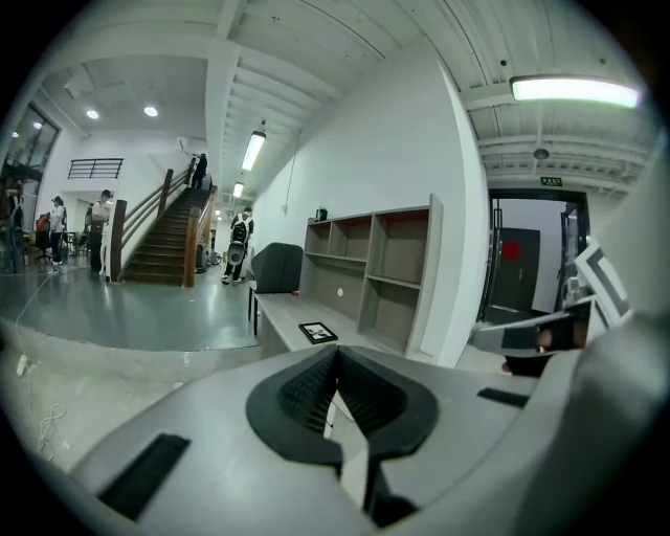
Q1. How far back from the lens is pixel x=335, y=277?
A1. roughly 106.0 cm

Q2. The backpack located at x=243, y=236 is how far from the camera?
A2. roughly 273.7 cm

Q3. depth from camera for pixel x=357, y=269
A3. roughly 89.3 cm

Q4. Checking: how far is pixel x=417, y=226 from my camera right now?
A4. roughly 63.3 cm

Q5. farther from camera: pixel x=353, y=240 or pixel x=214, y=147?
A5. pixel x=214, y=147

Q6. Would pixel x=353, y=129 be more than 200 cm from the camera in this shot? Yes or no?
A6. no

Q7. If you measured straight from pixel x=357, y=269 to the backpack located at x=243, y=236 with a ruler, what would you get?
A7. roughly 267.9 cm

